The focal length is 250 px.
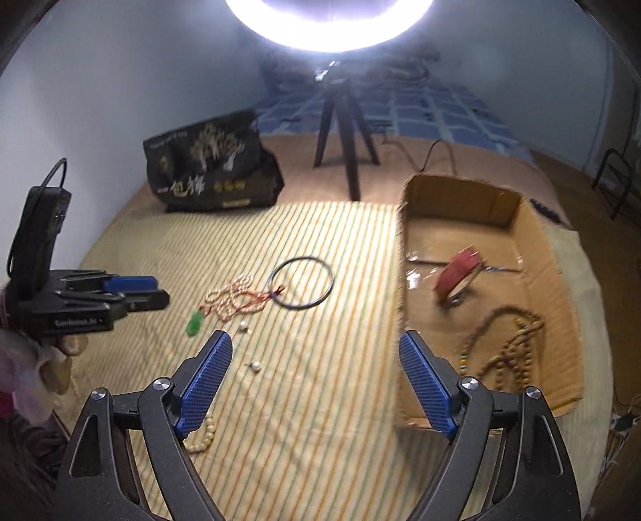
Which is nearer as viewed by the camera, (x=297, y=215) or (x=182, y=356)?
(x=182, y=356)

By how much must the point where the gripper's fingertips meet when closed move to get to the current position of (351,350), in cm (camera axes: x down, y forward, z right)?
(3.9, 8.1, 3.1)

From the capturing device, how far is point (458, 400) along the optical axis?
64 millimetres

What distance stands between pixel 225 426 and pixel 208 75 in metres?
0.950

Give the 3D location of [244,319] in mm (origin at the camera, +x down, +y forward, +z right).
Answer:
(55, 246, -74)

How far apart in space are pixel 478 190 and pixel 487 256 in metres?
0.081

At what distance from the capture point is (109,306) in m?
0.133

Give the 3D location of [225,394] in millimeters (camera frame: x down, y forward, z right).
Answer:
(120, 199, -85)

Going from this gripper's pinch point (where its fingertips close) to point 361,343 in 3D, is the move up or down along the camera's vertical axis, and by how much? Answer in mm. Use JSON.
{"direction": "down", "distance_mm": 33}

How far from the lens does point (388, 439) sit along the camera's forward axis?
0.157 metres

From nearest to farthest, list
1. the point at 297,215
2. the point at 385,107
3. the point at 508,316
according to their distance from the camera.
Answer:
the point at 508,316, the point at 297,215, the point at 385,107

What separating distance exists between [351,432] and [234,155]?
0.347m

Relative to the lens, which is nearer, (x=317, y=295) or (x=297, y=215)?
(x=317, y=295)

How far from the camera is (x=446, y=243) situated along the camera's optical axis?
0.845ft

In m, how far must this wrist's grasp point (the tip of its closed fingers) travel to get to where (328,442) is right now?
0.113

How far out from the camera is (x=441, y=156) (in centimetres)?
39.5

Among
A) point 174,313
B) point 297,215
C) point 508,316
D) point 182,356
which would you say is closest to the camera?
point 508,316

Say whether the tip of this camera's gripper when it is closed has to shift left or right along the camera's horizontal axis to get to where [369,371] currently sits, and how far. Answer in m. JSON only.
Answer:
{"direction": "right", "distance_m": 0.045}

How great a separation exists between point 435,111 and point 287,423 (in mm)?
857

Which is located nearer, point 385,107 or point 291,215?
point 291,215

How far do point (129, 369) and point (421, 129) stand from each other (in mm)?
740

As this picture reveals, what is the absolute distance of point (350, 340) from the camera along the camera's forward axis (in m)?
0.216

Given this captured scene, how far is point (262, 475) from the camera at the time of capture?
0.489 feet

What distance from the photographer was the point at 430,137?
473 mm

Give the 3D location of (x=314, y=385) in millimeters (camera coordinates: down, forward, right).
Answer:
(103, 197, -1)

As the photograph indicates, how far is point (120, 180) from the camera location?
446mm

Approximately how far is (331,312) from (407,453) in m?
0.151
